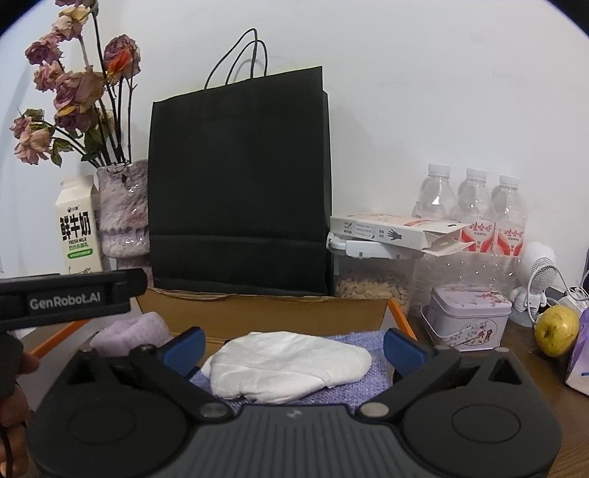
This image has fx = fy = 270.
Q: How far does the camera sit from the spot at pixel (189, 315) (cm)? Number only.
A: 31.9
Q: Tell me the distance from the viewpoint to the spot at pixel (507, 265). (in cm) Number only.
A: 32.1
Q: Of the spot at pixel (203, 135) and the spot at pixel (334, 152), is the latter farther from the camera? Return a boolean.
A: True
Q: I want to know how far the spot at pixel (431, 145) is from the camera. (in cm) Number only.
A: 34.4
